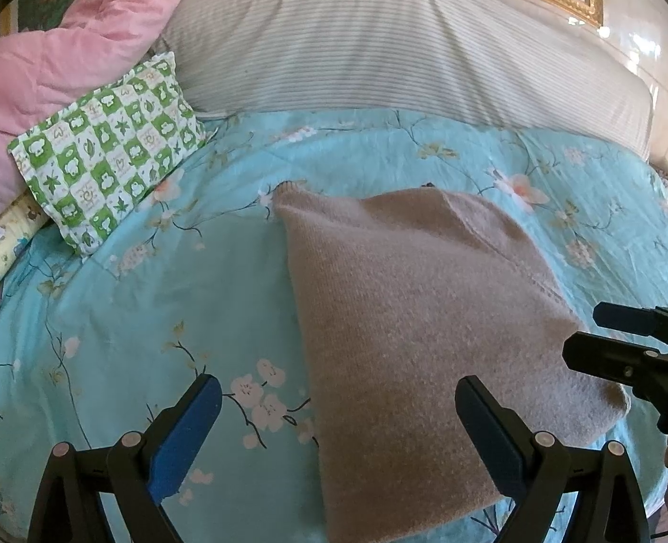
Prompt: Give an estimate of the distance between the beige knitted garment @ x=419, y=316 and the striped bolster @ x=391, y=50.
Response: The vector from the beige knitted garment @ x=419, y=316 to the striped bolster @ x=391, y=50 has a length of 51.6 cm.

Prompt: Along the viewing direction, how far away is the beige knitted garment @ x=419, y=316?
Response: The z-distance from the camera to the beige knitted garment @ x=419, y=316 is 16.1 cm.

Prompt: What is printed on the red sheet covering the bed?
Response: The sheet is turquoise, not red, and it's printed with blossoms and branches.

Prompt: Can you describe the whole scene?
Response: A soft beige-brown piece of fabric is laid out on a turquoise sheet printed with blossoms and branches. A long striped pillow runs along the back of the bed, with a small green-and-white checked pillow and pink fabric on the left. Black gripper jaws reach in from the bottom and the right side.

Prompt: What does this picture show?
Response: A folded beige-brown fabric item lies on a bed with a turquoise floral sheet, with pillows behind it and black gripper jaws at the edges of the view.

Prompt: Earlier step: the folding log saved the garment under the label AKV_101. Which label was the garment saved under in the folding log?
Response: AKV_101

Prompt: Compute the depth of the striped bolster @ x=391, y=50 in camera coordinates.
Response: The depth of the striped bolster @ x=391, y=50 is 42.6 cm.

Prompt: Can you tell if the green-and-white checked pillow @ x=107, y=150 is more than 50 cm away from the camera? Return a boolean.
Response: False

